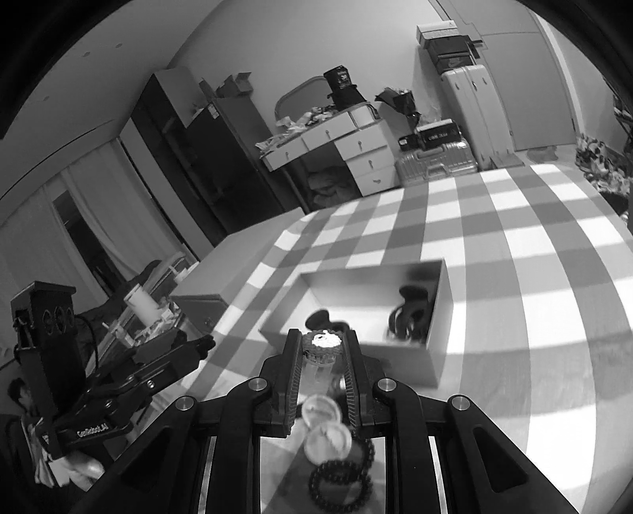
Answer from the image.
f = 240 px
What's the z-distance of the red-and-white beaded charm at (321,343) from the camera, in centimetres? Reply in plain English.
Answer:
From the lens, the red-and-white beaded charm at (321,343) is about 11cm away.
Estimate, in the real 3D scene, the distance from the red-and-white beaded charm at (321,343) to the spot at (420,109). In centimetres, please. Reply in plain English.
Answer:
The distance separating the red-and-white beaded charm at (321,343) and the spot at (420,109) is roughly 205cm.
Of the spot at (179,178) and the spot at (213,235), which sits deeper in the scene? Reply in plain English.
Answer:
Of the pair the spot at (179,178) and the spot at (213,235), the one farther out is the spot at (213,235).
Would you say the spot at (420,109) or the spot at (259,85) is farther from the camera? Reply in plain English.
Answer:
Of the spot at (420,109) and the spot at (259,85), the more remote from the camera is the spot at (259,85).
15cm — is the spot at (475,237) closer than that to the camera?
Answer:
No.
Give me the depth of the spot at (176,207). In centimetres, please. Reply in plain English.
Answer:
The image puts the spot at (176,207) at a depth of 258cm.
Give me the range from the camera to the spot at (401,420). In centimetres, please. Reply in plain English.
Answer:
Relative to the camera, the spot at (401,420) sits at a depth of 6cm.
